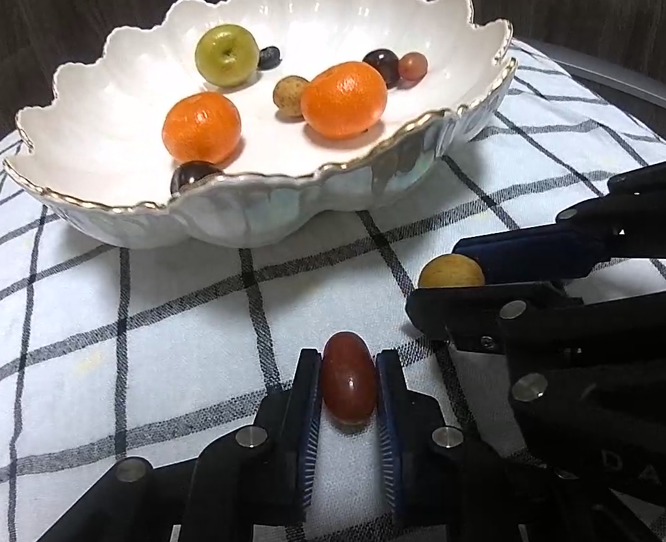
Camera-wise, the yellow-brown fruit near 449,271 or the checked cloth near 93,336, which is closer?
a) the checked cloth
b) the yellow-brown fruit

b

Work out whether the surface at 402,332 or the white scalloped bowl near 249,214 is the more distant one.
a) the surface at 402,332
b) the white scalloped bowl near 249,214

a

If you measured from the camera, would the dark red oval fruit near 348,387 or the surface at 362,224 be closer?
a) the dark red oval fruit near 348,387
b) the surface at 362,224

a

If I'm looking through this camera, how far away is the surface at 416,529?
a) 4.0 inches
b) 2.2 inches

a

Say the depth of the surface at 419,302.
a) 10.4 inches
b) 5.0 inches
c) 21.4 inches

b

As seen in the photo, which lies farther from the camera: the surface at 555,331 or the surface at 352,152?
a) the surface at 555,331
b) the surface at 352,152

b

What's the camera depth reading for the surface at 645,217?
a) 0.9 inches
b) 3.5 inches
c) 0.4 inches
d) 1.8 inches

b

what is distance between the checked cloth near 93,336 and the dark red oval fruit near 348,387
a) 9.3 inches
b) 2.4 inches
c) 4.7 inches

c

